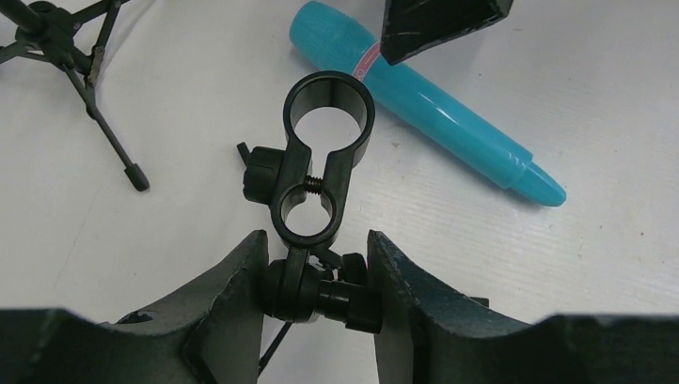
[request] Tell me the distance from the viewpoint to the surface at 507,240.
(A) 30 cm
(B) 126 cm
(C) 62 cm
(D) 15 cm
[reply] A
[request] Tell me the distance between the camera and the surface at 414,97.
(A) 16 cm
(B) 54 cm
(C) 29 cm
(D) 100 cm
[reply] C
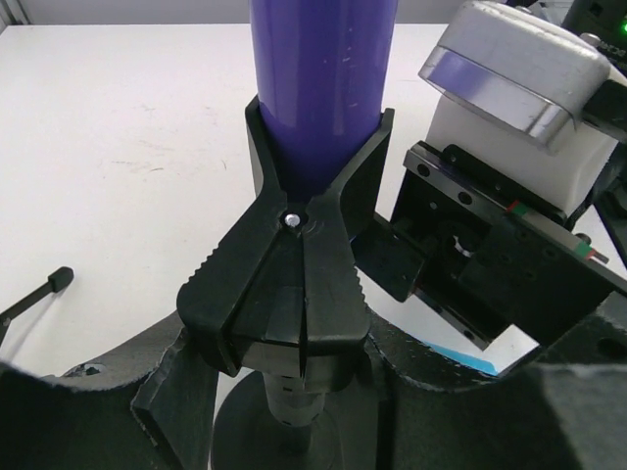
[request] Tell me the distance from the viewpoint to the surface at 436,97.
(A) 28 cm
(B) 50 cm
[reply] B
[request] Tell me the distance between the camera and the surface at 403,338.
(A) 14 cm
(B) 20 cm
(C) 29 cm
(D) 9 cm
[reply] D
